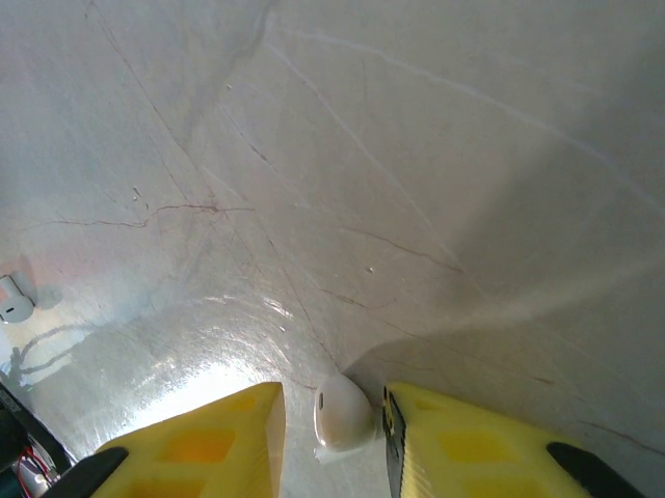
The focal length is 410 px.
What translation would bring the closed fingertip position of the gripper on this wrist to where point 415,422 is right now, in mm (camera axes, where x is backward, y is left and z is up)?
(22, -14, 5)

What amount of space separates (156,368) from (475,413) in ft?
0.445

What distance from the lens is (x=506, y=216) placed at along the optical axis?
0.062m

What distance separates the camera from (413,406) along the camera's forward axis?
0.253 feet

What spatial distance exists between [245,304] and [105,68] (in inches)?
2.85

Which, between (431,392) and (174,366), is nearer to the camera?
(431,392)

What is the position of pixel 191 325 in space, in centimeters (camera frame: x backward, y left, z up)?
(-13.4, 4.5, -2.5)

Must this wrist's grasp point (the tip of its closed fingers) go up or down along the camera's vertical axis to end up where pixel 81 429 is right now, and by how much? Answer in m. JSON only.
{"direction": "down", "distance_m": 0.095}

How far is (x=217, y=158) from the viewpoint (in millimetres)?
95

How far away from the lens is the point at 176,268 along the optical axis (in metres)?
0.125

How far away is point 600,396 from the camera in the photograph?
6.4 centimetres

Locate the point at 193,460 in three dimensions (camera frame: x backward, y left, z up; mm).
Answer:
(-63, 21, -33)

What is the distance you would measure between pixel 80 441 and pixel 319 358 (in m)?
0.312

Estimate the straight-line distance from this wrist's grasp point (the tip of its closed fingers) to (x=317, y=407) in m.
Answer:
0.006

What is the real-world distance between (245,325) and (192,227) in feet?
0.101

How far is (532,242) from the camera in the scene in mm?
61

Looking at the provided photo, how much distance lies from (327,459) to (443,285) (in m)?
0.064

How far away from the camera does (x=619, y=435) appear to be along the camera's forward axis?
65mm

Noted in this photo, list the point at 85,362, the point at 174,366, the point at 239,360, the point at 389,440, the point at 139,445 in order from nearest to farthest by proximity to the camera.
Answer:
the point at 139,445, the point at 389,440, the point at 239,360, the point at 174,366, the point at 85,362

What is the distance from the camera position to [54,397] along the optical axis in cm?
30.6

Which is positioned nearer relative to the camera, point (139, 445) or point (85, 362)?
point (139, 445)

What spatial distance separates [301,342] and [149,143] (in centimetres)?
6.6

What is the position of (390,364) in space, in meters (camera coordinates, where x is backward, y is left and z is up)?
(-0.088, -0.014, -0.025)

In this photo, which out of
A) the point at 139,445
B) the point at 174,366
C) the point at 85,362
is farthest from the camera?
the point at 85,362

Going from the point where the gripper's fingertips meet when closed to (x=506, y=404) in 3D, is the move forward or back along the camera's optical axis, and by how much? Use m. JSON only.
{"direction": "back", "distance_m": 0.018}

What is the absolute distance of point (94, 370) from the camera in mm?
219
